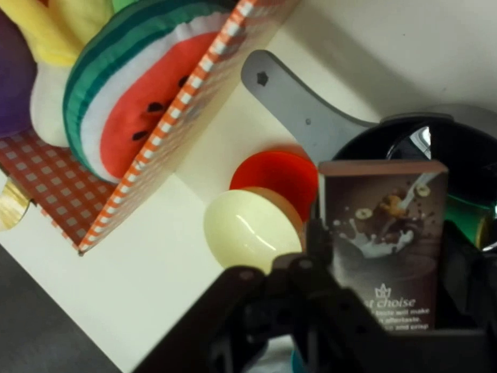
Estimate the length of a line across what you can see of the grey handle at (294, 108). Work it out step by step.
Real size ~ 6.8 cm
Opposite edges: (241, 72), (346, 144)
Size in pixels = sqrt((346 - 241)**2 + (144 - 72)**2) = 127 px
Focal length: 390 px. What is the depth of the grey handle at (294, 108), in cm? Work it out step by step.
Depth = focal length * real size / size in pixels = 390 * 6.8 / 127 = 20.9 cm
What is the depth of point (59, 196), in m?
0.26
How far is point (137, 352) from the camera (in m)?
0.44
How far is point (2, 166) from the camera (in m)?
0.26
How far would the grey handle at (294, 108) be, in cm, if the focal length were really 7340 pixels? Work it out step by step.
Depth = focal length * real size / size in pixels = 7340 * 6.8 / 127 = 393.0 cm
